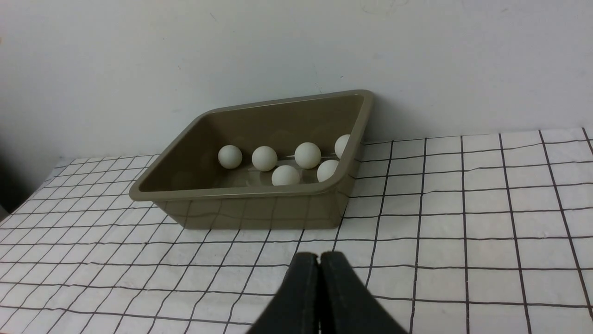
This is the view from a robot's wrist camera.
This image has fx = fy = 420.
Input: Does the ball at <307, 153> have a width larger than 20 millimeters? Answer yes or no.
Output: yes
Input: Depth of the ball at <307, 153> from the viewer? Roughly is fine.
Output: 613 millimeters
